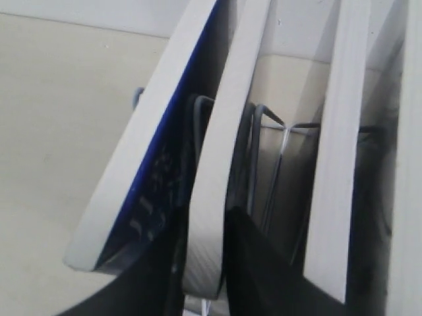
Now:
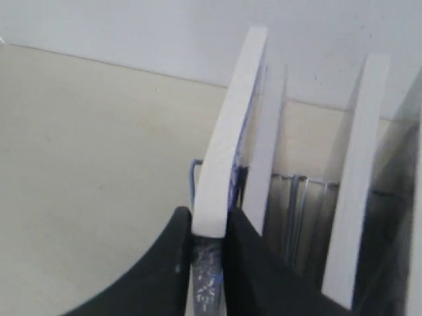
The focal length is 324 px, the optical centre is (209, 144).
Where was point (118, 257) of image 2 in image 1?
[69, 229]
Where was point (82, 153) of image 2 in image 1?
[23, 118]
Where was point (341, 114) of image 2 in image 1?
[309, 62]
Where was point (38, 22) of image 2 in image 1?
out of view
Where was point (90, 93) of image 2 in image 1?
[29, 50]
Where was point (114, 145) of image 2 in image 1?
[59, 107]
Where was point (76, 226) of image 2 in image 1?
[20, 199]
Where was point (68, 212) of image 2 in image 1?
[11, 185]
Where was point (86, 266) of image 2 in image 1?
[34, 242]
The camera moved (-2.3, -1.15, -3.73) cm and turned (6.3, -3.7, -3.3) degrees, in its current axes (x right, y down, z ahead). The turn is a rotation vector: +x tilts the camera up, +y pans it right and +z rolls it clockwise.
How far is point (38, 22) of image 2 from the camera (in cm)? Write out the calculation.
Same point in image 1: out of view, so can't triangulate
Estimated depth ~ 52.8 cm
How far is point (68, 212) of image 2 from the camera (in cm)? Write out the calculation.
Same point in image 1: (11, 185)
Lens distortion: small
Without the rotation = (11, 185) rotated by (-6.3, 3.7, 3.3) degrees = (33, 209)
Disparity in x = 33 - 68 = -35 px
Pixels from centre = 33 - 209 = -176 px
Depth = (focal length * move right - pixels from centre * move ahead) / disparity = (324 * (-2.3) - (-176) * (-3.73)) / (-35) = (-745.2 - 656.48) / (-35) = -1401.68 / (-35) = 40.0 cm
